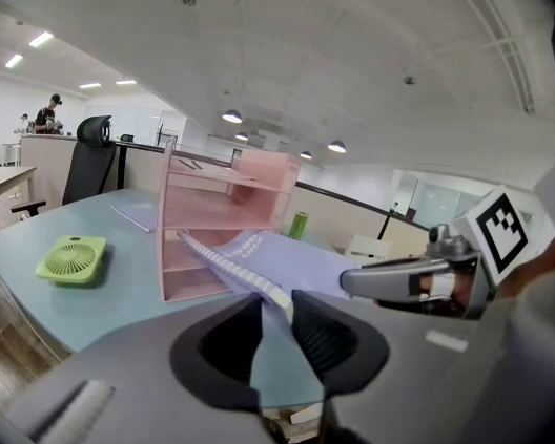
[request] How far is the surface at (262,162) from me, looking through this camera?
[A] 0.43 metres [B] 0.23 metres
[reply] [A] 0.43 metres
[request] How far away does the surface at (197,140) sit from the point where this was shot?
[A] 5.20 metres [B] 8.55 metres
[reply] [A] 5.20 metres
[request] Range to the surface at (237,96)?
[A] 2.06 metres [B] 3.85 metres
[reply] [B] 3.85 metres
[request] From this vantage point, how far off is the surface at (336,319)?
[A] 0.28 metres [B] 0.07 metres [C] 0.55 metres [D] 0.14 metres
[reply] [B] 0.07 metres
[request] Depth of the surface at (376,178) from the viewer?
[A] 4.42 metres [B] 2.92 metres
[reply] [A] 4.42 metres
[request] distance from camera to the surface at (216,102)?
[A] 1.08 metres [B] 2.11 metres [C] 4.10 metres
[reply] [C] 4.10 metres
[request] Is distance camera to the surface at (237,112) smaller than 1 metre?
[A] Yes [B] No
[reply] [B] No
